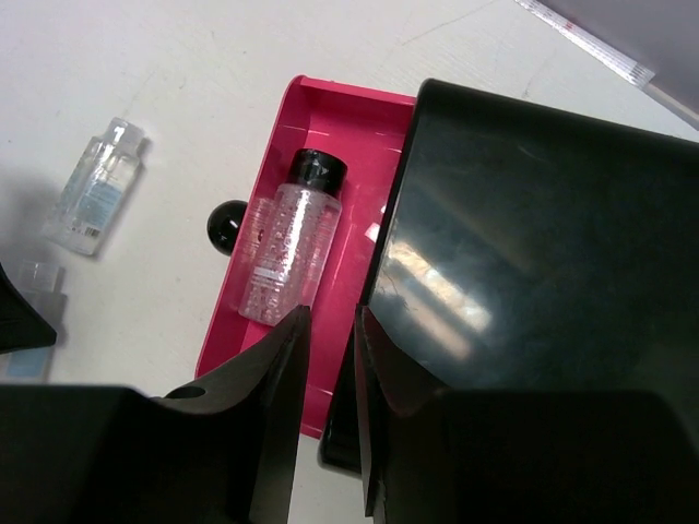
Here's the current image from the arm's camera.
Operator: Work out which of the point at x=334, y=98 and the point at x=453, y=151 is closer to the camera.
Robot: the point at x=453, y=151
Operator: For this image, determine the depth of the point at x=424, y=308. Roughly is fine. Spell it out.
Robot: eighteen centimetres
Operator: How much distance separates the camera from the point at x=595, y=239? Roughly is fine. Spell it out.
Robot: eighteen centimetres
Operator: does the camera sit more than 1 centimetre from the point at x=47, y=396
Robot: yes
Operator: Report the depth value at the point at x=286, y=22. Roughly is fine. Spell it out.
Robot: forty centimetres
Operator: How far away does the point at x=272, y=207 sit from the point where this was shot? Roughly is fine. Spell it out.
Robot: twenty-two centimetres
